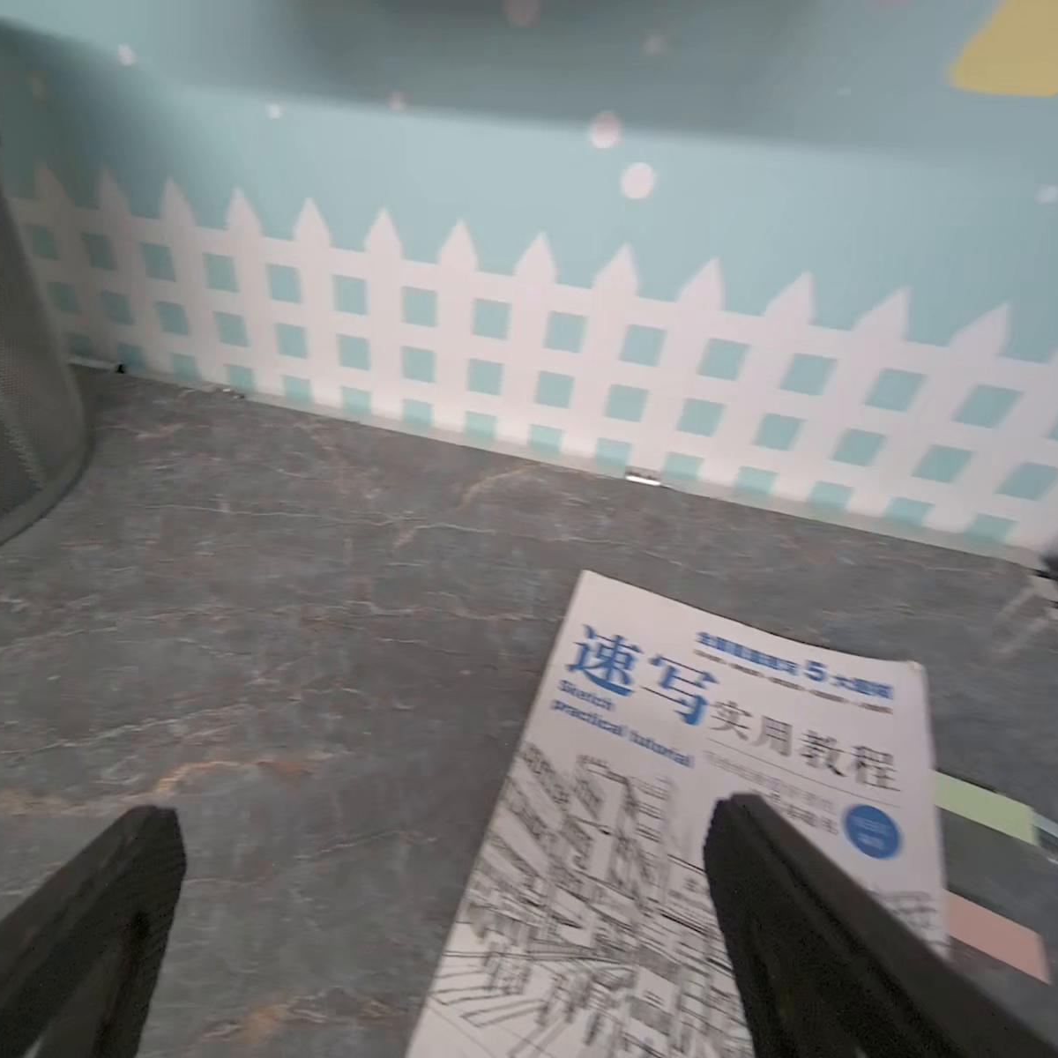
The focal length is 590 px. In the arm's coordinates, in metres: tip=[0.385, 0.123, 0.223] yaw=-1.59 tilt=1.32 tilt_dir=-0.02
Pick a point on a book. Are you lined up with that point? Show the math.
Book: at (736, 724)
Spot straight below the gripper: below the image
Gap right in the image ≈ 0.178 m
Gap up in the image ≈ 0.150 m
Image right, in the arm's axes = (cos(yaw), sin(yaw)) = (cos(-1.59), sin(-1.59)) = (-0.019, -1.000)
Image up, in the arm's axes = (-sin(yaw), cos(yaw)) = (1.000, -0.019)
Move = gap right × image right + gap up × image up = 0.178 × (-0.019, -1.000) + 0.150 × (1.000, -0.019) = (0.147, -0.181) m
Goal = tip + move = (0.385, 0.123) + (0.147, -0.181) = (0.532, -0.058) m
Distance to move = √(0.147² + (-0.181)²) = 0.233 m
Lined up (within 0.02 m)? 0.233 ≥ 0.02, so no
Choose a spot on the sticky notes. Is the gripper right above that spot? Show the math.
Sticky notes: at (984, 806)
Spot straight below the gripper: below the image
Gap right in the image ≈ 0.299 m
Gap up in the image ≈ 0.110 m
Image right, in the arm's axes = (cos(yaw), sin(yaw)) = (cos(-1.59), sin(-1.59)) = (-0.019, -1.000)
Image up, in the arm's axes = (-sin(yaw), cos(yaw)) = (1.000, -0.019)
Move = gap right × image right + gap up × image up = 0.299 × (-0.019, -1.000) + 0.110 × (1.000, -0.019) = (0.104, -0.301) m
Goal = tip + move = (0.385, 0.123) + (0.104, -0.301) = (0.489, -0.178) m
Distance to move = √(0.104² + (-0.301)²) = 0.318 m
Lined up (within 0.02 m)? 0.318 ≥ 0.02, so no
